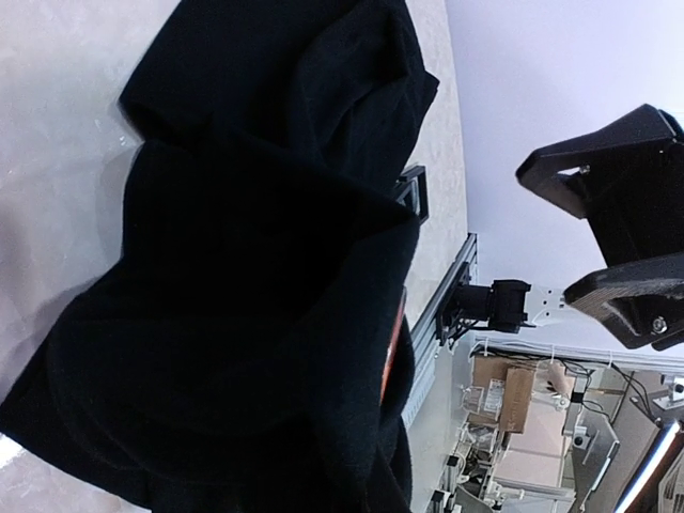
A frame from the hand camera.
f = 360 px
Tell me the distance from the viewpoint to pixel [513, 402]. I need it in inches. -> ~35.0 in
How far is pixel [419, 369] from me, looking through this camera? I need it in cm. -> ~51.8 cm
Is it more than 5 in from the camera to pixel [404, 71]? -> Yes
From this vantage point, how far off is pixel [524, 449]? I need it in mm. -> ~3316 mm
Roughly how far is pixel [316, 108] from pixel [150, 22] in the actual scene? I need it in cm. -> ~13.0 cm
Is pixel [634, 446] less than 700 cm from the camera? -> Yes
